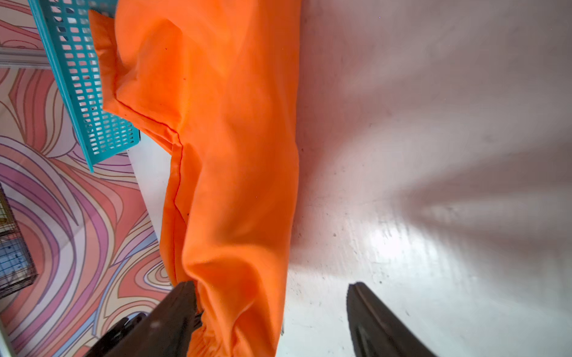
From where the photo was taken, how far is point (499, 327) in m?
0.095

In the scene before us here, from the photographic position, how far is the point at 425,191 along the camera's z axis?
0.101 meters

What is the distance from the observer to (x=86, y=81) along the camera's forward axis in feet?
1.021

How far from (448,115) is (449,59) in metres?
0.020

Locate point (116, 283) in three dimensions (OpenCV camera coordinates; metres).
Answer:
(-0.519, 0.300, 0.603)

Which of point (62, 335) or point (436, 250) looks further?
point (62, 335)

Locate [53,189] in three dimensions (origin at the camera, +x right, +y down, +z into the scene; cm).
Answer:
(-64.0, 2.9, 53.4)

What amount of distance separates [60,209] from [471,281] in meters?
0.835

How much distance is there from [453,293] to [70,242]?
820mm

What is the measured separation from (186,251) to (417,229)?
0.124m

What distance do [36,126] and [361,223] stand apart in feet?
2.736

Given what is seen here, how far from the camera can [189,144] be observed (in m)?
0.226

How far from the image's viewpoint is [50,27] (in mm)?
248

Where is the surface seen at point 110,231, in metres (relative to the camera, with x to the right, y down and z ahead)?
(-0.540, 0.152, 0.603)

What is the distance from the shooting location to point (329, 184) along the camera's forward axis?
13.8 centimetres

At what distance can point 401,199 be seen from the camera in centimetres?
11.0

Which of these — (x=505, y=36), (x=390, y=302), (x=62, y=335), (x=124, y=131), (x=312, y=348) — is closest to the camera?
(x=505, y=36)

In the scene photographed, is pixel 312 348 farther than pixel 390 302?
Yes

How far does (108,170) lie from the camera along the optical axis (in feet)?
2.011

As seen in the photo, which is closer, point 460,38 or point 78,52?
point 460,38

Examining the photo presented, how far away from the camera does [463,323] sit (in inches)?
4.13

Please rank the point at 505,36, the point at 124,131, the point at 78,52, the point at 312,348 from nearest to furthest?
the point at 505,36 → the point at 312,348 → the point at 78,52 → the point at 124,131

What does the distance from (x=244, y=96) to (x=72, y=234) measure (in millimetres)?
756
